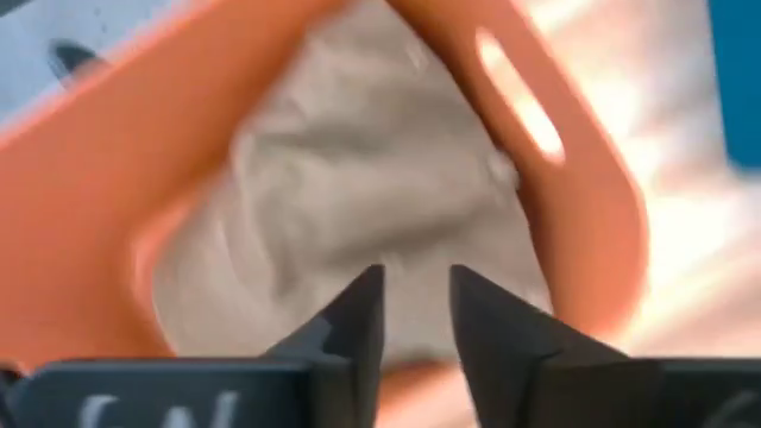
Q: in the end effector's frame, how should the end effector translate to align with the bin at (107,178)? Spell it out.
left by sixteen centimetres, then up by one centimetre
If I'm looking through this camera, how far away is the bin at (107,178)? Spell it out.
twenty centimetres
